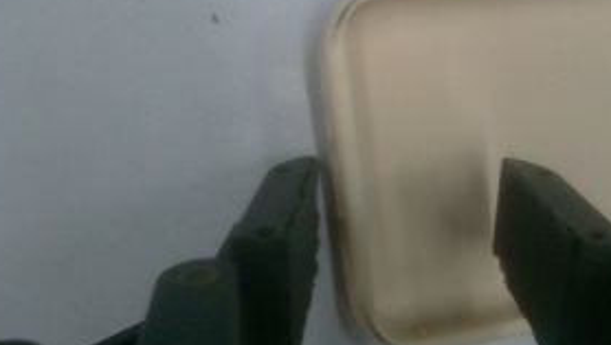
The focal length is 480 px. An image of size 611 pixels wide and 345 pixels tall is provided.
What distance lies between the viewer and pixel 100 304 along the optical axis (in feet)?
0.367

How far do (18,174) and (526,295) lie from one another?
0.337ft

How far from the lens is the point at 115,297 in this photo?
11.2 centimetres

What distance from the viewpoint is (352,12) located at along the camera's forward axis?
0.103 m

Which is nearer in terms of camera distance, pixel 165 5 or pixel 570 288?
pixel 570 288

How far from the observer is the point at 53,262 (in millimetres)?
110

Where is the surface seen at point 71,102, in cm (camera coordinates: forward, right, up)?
(10.5, -4.8, 1.5)

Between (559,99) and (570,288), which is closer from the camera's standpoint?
(570,288)

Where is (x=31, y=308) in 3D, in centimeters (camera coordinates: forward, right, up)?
(11.1, -5.8, -2.9)

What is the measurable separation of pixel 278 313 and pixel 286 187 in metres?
0.021

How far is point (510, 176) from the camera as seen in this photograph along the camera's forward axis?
83mm

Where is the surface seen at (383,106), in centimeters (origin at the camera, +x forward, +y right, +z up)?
(10.6, 1.8, 1.5)

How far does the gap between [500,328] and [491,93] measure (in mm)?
58

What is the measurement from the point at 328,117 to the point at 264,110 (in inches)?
0.55

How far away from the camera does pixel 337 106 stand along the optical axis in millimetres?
106

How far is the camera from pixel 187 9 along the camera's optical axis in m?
0.103

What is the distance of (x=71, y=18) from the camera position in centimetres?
10.2

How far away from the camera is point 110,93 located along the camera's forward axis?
0.105 meters

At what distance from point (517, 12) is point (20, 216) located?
4.65 inches
